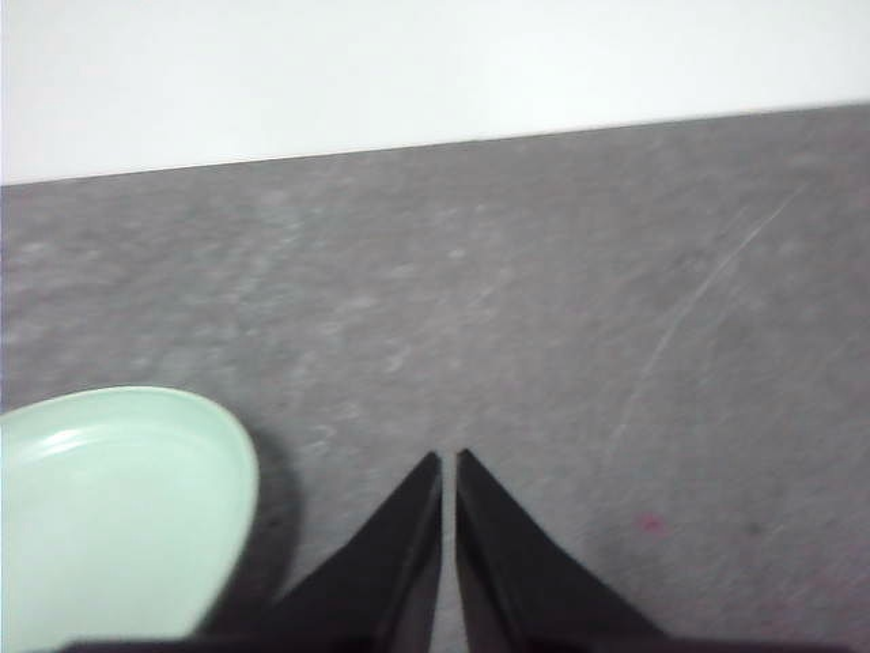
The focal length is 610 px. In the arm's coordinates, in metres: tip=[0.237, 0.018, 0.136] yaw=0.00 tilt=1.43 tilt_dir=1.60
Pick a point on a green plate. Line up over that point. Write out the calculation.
Green plate: pixel (116, 512)
Spot straight below the gripper: below the picture
Offset right in the picture ≈ -0.179 m
Offset up in the picture ≈ 0.116 m
Picture right, in the arm's axes = (cos(yaw), sin(yaw)) = (cos(0.00), sin(0.00)) = (1.000, 0.000)
Picture up, in the arm's axes = (-sin(yaw), cos(yaw)) = (0.000, 1.000)
Move = offset right × picture right + offset up × picture up = -0.179 × (1.000, 0.000) + 0.116 × (0.000, 1.000) = (-0.179, 0.116) m
Goal = tip + move = (0.237, 0.018) + (-0.179, 0.116) = (0.058, 0.134) m
Length of the move = √((-0.179)² + 0.116²) = 0.213 m
Lined up to begin with (within 0.02 m)? 0.213 ≥ 0.02, so no
